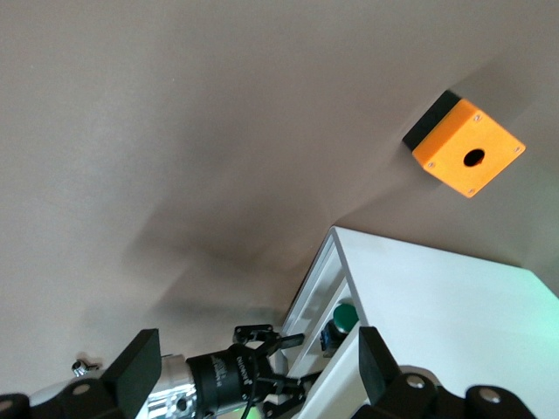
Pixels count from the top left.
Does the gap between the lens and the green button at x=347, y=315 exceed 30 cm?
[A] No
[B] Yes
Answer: B
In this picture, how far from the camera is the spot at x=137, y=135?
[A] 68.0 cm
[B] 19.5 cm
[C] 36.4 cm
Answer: C
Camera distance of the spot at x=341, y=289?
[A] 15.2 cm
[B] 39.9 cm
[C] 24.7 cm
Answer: B
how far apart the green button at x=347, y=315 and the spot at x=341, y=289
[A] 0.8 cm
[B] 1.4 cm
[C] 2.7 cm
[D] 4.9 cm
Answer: D
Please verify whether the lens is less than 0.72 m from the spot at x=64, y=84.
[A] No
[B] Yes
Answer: B
